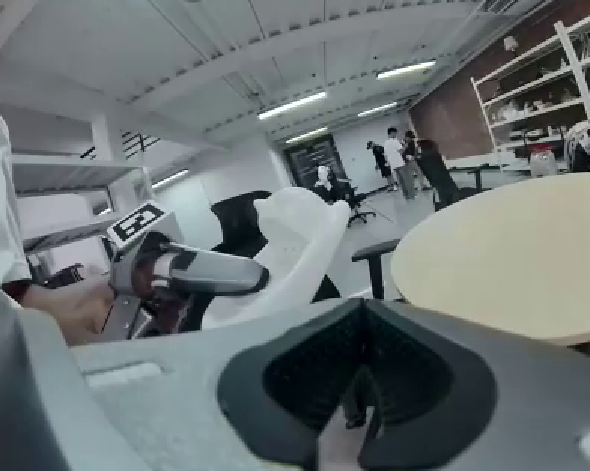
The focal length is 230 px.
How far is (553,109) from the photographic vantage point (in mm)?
1314

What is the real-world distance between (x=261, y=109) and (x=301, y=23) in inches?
85.43

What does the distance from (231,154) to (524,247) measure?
5186mm

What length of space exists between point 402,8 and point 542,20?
210.4cm

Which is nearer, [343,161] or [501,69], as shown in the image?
[501,69]

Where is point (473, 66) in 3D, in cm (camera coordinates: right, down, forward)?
(323.5, -318.9, 269.7)

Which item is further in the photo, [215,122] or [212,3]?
[215,122]

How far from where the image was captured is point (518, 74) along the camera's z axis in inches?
71.16

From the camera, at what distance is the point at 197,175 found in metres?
5.034

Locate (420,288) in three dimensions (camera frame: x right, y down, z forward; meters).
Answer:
(0.293, 0.138, 0.497)

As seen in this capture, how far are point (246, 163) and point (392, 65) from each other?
3552 millimetres

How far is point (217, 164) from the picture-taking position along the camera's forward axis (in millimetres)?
4929

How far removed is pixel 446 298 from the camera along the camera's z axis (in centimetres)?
41.3

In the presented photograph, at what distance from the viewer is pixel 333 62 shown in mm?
2786

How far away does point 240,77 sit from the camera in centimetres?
266.3

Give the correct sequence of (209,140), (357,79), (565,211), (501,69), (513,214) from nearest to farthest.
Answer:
(565,211) < (513,214) < (501,69) < (357,79) < (209,140)

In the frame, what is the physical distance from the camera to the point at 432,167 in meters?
1.620

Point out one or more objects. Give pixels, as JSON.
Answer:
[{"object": "soap dish", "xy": [279, 244]}]
